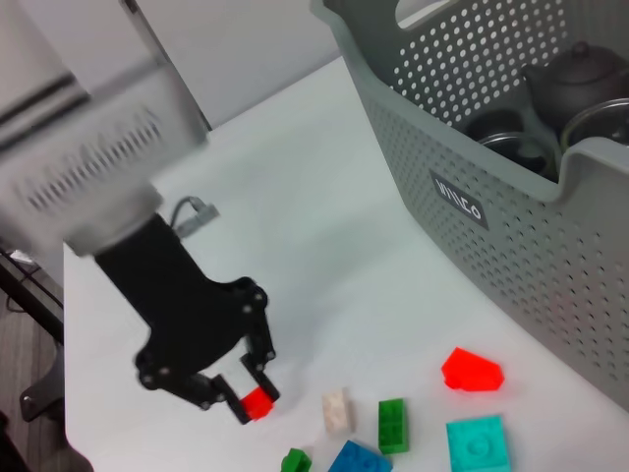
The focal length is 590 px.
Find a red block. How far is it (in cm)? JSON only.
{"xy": [259, 401], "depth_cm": 39.4}
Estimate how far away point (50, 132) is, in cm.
25.7
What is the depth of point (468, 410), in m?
0.36
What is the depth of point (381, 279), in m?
0.47
